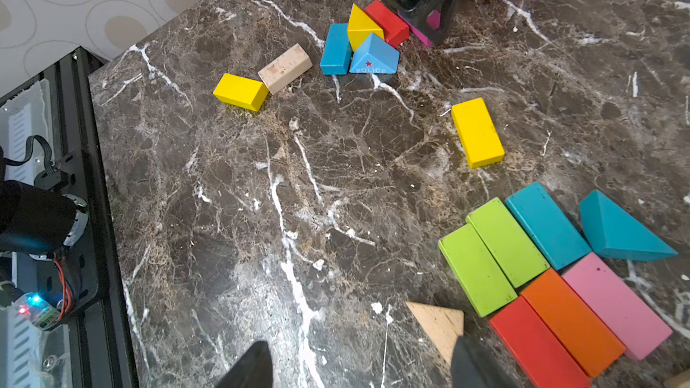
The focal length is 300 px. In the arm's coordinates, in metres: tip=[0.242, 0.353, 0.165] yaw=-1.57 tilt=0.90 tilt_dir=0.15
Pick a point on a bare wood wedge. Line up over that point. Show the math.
Bare wood wedge: at (438, 325)
Spot straight below the gripper: (401, 340)
Gap right in the picture: about 0.028 m
Gap up in the picture: about 0.010 m
Picture right, in the arm's axes = (cos(yaw), sin(yaw)) = (cos(-1.57), sin(-1.57)) = (0.001, -1.000)
Picture up, in the arm's axes = (-sin(yaw), cos(yaw)) = (1.000, 0.001)
Move = gap right * picture right + gap up * picture up = 0.028 * (0.001, -1.000) + 0.010 * (1.000, 0.001) = (0.010, -0.028) m
Target = tip + move = (0.242, 0.353) + (0.010, -0.028) = (0.252, 0.325) m
Length of the move = sqrt(0.010^2 + (-0.028)^2) = 0.030 m
Lined up already (within 0.02 m)? 0.030 >= 0.02, so no
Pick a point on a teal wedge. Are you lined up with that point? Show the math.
Teal wedge: at (618, 230)
Spot straight below the gripper: (401, 340)
Gap right in the picture: about 0.153 m
Gap up in the picture: about 0.066 m
Picture right, in the arm's axes = (cos(yaw), sin(yaw)) = (cos(-1.57), sin(-1.57)) = (0.001, -1.000)
Picture up, in the arm's axes = (-sin(yaw), cos(yaw)) = (1.000, 0.001)
Move = gap right * picture right + gap up * picture up = 0.153 * (0.001, -1.000) + 0.066 * (1.000, 0.001) = (0.066, -0.153) m
Target = tip + move = (0.242, 0.353) + (0.066, -0.153) = (0.308, 0.200) m
Length of the move = sqrt(0.066^2 + (-0.153)^2) = 0.167 m
Lined up (within 0.02 m)? 0.167 >= 0.02, so no
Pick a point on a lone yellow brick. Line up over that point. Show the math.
Lone yellow brick: at (476, 132)
Spot straight below the gripper: (401, 340)
Gap right in the picture: about 0.076 m
Gap up in the picture: about 0.159 m
Picture right, in the arm's axes = (cos(yaw), sin(yaw)) = (cos(-1.57), sin(-1.57)) = (0.001, -1.000)
Picture up, in the arm's axes = (-sin(yaw), cos(yaw)) = (1.000, 0.001)
Move = gap right * picture right + gap up * picture up = 0.076 * (0.001, -1.000) + 0.159 * (1.000, 0.001) = (0.159, -0.076) m
Target = tip + move = (0.242, 0.353) + (0.159, -0.076) = (0.401, 0.277) m
Length of the move = sqrt(0.159^2 + (-0.076)^2) = 0.176 m
Lined up already (within 0.02 m)? 0.176 >= 0.02, so no
